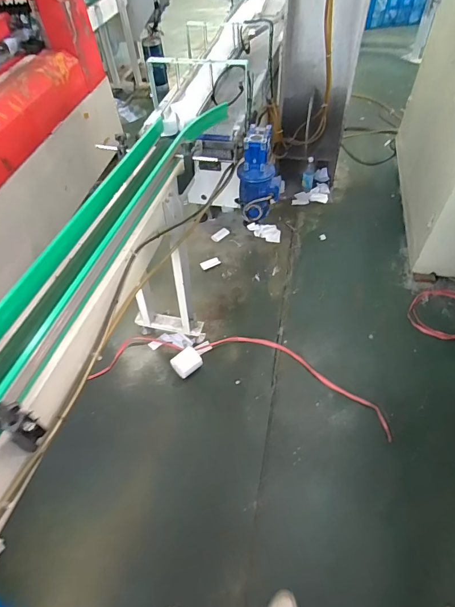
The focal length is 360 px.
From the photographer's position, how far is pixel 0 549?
48.22 inches

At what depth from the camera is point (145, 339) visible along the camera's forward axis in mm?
1790

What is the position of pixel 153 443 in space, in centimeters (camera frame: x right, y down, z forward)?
(-32.0, 60.1, 154.8)

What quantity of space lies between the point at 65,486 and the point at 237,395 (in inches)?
30.40

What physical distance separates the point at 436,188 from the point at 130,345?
1.648m

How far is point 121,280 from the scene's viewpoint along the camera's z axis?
98.6 centimetres

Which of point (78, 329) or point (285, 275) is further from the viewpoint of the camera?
point (285, 275)

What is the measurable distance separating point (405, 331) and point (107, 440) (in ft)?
4.771

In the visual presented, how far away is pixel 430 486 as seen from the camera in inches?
53.35

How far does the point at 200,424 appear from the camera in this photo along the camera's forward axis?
1566 millimetres

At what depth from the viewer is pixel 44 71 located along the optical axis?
2.118 meters

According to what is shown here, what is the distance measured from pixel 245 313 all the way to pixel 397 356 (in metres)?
0.740

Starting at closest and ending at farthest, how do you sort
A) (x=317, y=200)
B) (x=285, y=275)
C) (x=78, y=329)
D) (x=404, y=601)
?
(x=78, y=329) < (x=404, y=601) < (x=285, y=275) < (x=317, y=200)

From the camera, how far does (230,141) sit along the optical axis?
59.40 inches

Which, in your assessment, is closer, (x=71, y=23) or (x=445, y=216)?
(x=445, y=216)

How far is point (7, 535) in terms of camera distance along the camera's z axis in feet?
4.117

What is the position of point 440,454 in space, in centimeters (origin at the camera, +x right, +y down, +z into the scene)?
(82.0, 58.4, 141.7)

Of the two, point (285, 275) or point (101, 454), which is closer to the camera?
point (101, 454)

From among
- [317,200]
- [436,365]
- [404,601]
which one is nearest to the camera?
[404,601]

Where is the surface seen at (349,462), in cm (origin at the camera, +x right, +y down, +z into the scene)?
(49.7, 65.4, 149.8)

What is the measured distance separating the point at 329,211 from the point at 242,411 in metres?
1.417

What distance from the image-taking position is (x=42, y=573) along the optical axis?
121.9cm

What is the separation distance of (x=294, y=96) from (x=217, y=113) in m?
0.991
